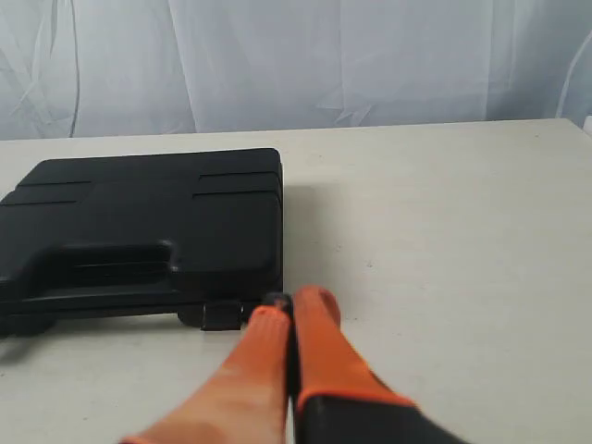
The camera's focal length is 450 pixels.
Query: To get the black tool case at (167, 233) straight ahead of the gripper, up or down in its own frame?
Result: down
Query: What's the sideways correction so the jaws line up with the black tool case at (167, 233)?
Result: left: 10.2 centimeters
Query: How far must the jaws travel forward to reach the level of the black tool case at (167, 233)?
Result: 24.5 centimeters
